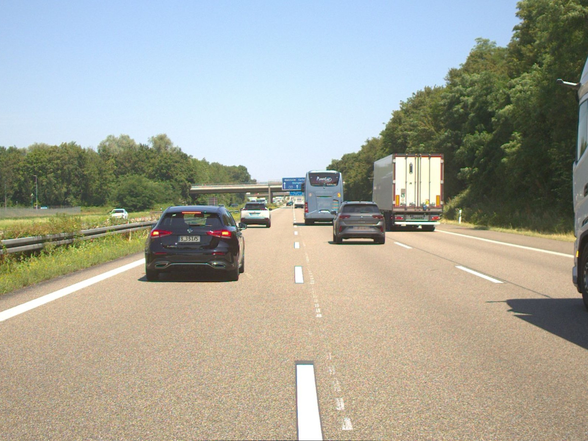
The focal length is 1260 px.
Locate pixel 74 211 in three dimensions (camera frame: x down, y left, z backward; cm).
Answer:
(-27, 640, -3661)

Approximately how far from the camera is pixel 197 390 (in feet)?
33.4

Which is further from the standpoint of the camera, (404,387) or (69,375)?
(69,375)

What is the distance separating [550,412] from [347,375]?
7.82ft

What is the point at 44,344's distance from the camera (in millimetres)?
13258

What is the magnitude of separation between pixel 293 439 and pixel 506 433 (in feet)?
4.76

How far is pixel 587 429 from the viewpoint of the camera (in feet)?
27.6

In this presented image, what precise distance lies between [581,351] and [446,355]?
1.42 m

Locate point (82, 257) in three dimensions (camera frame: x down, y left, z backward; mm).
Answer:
(836, 4871, -28914)

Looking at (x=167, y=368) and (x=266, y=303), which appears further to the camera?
(x=266, y=303)

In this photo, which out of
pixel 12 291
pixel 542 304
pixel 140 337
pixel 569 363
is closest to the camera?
pixel 569 363

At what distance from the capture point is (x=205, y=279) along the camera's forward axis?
24491 millimetres

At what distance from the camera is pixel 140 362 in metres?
11.9

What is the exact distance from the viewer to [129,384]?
10339 mm

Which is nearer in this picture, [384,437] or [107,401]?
[384,437]

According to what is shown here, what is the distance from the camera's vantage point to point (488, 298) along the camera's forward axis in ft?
64.3

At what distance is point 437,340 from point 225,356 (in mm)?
2703

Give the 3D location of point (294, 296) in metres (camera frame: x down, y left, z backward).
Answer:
(1.21, -0.02, -20.10)

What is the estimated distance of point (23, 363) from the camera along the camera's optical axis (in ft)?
38.5

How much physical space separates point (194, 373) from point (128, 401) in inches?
64.1

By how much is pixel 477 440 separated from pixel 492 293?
12619mm

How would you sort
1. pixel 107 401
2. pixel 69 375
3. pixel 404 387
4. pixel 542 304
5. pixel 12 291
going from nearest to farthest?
pixel 107 401
pixel 404 387
pixel 69 375
pixel 542 304
pixel 12 291

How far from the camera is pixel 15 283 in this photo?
819 inches
